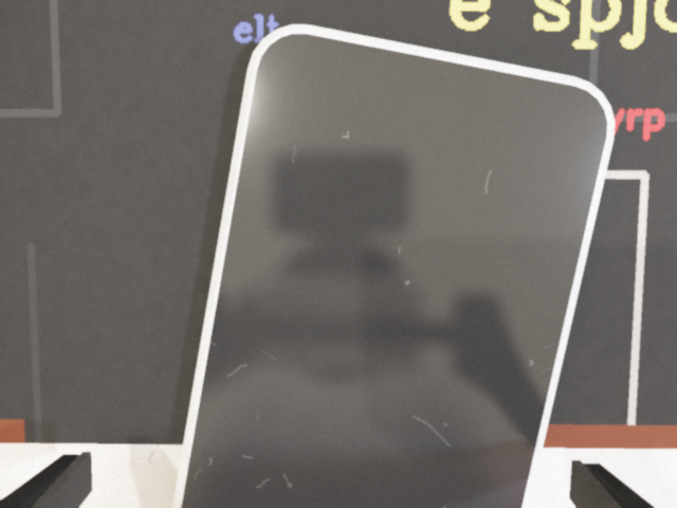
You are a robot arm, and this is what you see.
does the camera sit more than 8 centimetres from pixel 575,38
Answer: yes
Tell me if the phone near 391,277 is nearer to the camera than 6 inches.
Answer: yes
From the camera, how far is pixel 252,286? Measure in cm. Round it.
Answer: 12 centimetres
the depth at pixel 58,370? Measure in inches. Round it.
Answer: 5 inches
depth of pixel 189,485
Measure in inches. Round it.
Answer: 5 inches
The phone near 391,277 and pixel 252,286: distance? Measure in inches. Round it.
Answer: 1 inch
